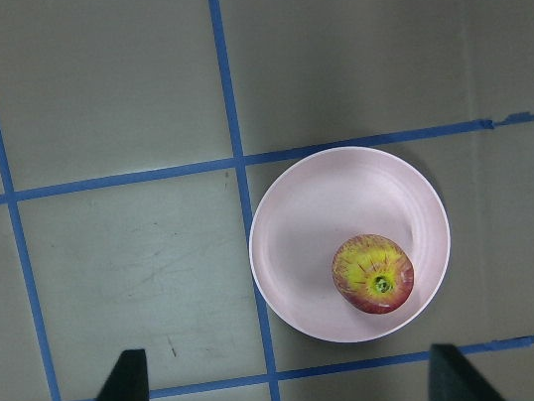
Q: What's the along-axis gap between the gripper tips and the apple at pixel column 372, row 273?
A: 24.9 centimeters
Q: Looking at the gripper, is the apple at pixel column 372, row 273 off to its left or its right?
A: Right
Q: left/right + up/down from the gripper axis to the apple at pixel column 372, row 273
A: Right by 9.9 centimeters, down by 4.1 centimeters
